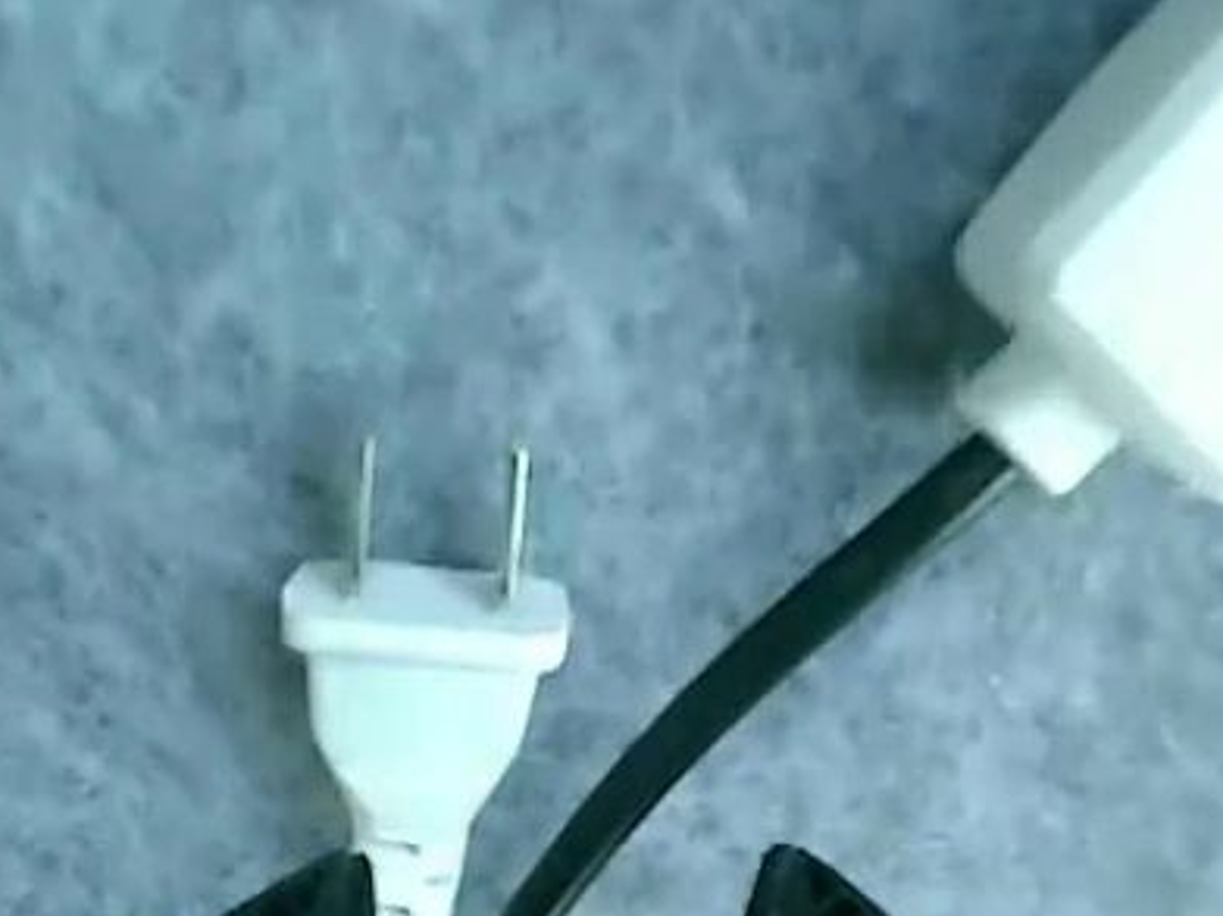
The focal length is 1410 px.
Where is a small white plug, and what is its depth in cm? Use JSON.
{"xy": [430, 658], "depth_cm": 12.2}
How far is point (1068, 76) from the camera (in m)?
0.11
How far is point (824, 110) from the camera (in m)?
0.11
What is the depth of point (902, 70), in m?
0.11
